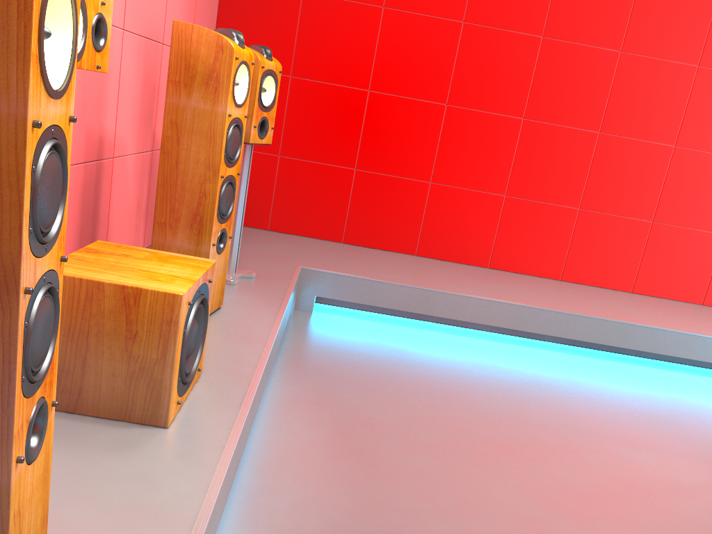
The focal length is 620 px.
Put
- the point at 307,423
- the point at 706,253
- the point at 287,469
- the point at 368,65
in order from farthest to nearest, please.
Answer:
the point at 706,253, the point at 368,65, the point at 307,423, the point at 287,469

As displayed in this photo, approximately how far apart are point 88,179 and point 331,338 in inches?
53.4

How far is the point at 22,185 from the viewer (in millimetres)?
751

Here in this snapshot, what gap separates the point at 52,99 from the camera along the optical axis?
814 millimetres

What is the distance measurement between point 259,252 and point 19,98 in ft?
9.13

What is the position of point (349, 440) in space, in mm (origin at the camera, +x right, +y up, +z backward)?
(-23, -606, -2152)

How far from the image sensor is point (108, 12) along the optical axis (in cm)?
170

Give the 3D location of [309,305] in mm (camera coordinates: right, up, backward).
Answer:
(-259, -213, -3398)

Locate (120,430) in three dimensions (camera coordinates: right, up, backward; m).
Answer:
(-0.58, -0.40, -1.51)

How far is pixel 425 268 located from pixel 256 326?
5.62ft

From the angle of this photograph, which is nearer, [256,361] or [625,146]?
[256,361]

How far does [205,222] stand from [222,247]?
16 centimetres

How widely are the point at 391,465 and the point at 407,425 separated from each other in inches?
12.1

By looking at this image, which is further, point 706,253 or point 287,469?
point 706,253

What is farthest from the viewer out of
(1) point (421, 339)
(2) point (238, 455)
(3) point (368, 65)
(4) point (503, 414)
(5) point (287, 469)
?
(3) point (368, 65)

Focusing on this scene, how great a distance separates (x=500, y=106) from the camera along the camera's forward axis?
3.91m

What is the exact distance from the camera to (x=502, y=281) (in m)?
3.85

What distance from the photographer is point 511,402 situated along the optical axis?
8.89ft

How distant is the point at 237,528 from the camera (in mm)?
1616

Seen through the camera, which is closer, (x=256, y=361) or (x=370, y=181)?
(x=256, y=361)

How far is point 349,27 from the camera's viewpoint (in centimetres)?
380

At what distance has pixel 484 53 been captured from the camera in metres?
3.84

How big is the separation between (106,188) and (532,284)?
2.60m
